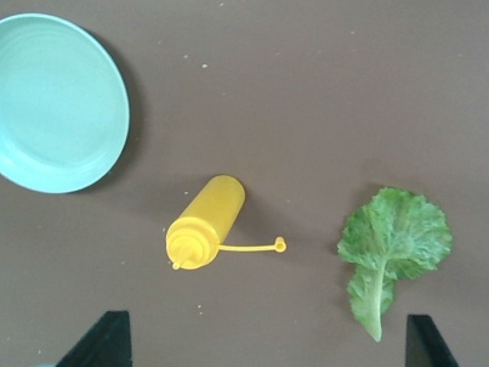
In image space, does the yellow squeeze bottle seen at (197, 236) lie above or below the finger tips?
above
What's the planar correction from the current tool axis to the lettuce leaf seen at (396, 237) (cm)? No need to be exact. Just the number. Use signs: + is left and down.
-12, 7
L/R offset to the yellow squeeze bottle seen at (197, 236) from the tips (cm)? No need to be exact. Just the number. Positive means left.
8
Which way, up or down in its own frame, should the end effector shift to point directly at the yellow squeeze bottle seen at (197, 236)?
down
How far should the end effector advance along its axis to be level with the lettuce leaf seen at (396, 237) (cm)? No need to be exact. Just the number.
35
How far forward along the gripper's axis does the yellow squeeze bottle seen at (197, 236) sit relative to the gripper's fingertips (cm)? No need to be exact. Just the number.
23
